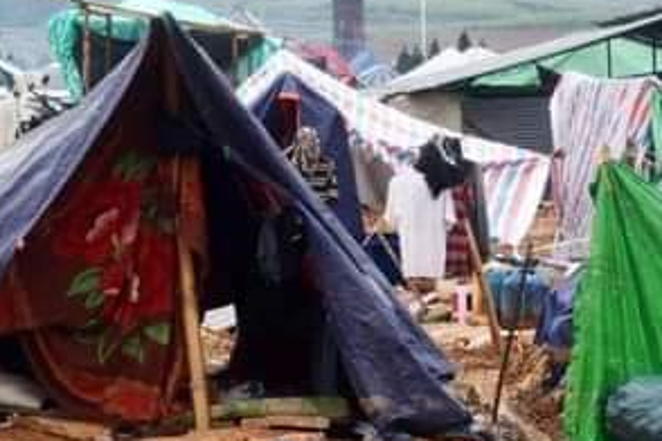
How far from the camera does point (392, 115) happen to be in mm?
16105

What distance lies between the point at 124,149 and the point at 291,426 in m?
1.68

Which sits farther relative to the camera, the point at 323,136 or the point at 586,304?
the point at 323,136

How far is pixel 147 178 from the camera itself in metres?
9.23

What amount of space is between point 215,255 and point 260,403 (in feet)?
3.30

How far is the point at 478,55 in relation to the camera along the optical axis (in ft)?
92.0

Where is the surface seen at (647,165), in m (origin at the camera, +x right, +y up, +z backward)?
(2.95, 0.52, -15.94)

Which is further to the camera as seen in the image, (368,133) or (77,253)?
(368,133)

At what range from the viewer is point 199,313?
9.37 m

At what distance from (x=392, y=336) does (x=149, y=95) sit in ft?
5.80

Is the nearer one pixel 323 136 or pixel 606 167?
pixel 606 167

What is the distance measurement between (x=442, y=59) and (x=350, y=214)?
15.0m

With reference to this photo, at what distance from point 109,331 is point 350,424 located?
4.55ft

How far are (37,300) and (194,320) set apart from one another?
817 mm

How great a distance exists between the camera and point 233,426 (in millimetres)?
8994

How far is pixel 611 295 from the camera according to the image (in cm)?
866

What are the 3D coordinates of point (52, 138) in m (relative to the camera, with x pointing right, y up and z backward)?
(-1.43, 0.42, -9.08)

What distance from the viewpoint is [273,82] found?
16006mm

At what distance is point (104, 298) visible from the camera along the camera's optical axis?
925 cm

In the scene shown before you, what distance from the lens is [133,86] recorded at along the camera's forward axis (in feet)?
29.1

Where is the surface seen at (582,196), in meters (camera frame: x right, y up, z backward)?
(2.53, 0.24, -17.28)
